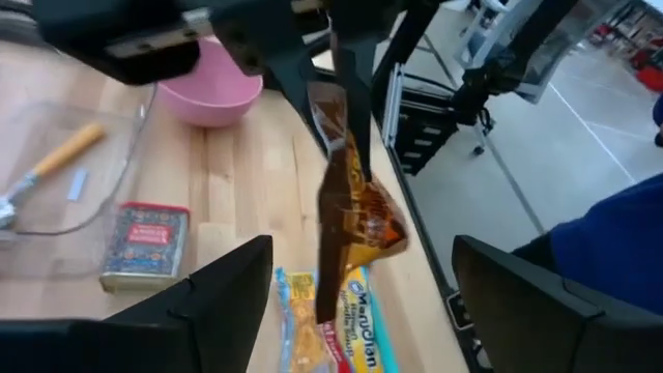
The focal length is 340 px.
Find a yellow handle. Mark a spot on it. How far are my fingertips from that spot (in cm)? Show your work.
Where the fingertips would meet: pixel (365, 248), depth ~ 11.0 cm
Yellow handle: pixel (90, 133), depth ~ 41.0 cm
Forward = object depth - fingertip depth = 41.0 - 11.0 = 30.0 cm
Right of the fingertips ~ -31.1 cm
Down from the fingertips ~ -8.9 cm
Total distance = sqrt(forward**2 + right**2 + down**2) = sqrt(30.0**2 + (-31.1)**2 + (-8.9)**2) = 44.1 cm
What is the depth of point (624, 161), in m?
3.319
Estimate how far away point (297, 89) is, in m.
0.129
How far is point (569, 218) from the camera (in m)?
2.355
